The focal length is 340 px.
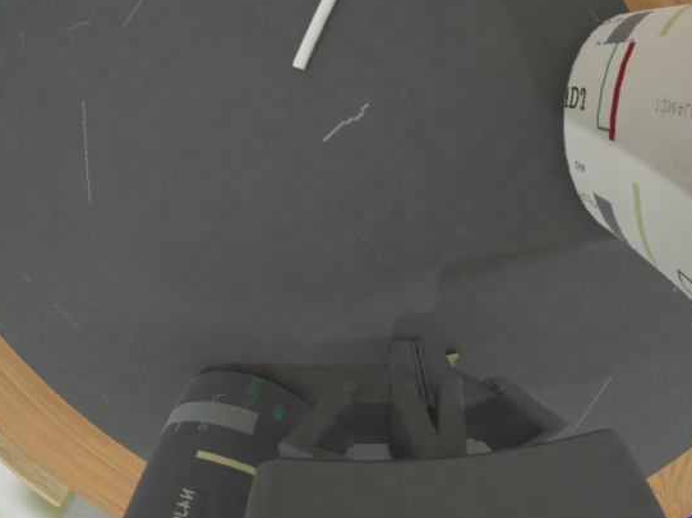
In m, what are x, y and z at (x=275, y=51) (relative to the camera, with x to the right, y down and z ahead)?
(-0.019, -0.054, 0.077)

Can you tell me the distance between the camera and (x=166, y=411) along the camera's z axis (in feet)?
0.505

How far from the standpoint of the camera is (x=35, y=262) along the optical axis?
4.58 inches

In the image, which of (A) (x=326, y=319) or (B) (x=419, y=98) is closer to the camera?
(B) (x=419, y=98)

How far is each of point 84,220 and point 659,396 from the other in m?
0.306

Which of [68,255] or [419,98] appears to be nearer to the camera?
[419,98]

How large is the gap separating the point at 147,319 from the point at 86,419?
156 mm

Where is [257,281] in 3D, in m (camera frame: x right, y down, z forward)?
(-0.029, 0.007, 0.110)

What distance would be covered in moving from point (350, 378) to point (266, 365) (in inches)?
1.32

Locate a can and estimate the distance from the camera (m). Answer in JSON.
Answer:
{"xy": [204, 472], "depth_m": 0.084}

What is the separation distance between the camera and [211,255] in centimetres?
10.7

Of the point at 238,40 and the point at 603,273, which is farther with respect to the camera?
the point at 603,273

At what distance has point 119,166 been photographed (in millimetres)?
94

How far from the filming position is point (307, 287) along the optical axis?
0.359ft

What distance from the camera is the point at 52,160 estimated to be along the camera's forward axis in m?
0.093

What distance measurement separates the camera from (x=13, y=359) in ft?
0.541

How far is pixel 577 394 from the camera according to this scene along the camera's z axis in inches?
5.07

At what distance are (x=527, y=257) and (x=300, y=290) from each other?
0.245ft
